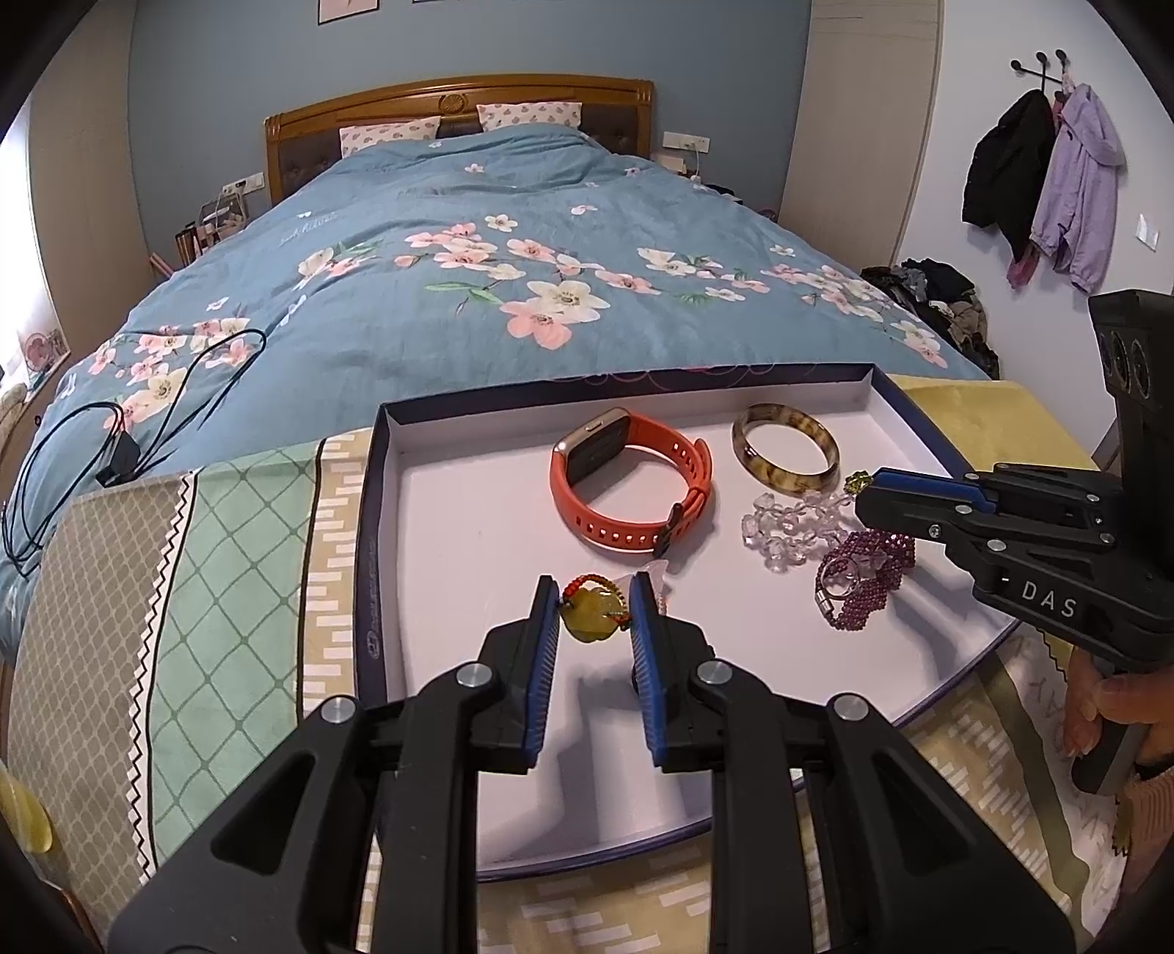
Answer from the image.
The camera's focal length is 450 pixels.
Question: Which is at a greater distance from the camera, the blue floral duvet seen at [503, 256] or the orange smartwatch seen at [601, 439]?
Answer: the blue floral duvet

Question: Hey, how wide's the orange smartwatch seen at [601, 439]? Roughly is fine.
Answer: around 6 centimeters

